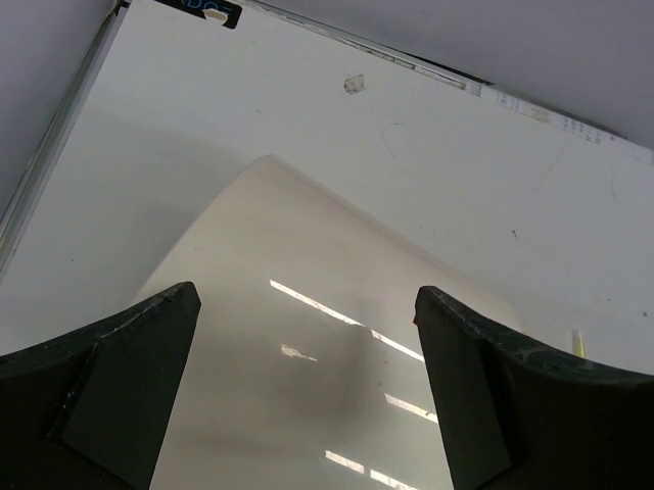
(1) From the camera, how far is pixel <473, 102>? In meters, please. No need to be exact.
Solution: 0.52 m.
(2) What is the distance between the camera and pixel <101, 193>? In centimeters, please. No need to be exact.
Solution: 40 cm.
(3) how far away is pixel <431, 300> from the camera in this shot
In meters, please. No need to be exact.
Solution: 0.13 m.
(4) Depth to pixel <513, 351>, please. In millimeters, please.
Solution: 82 mm.
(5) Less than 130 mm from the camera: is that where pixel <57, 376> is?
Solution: Yes.
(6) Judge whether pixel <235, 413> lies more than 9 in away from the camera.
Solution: No.
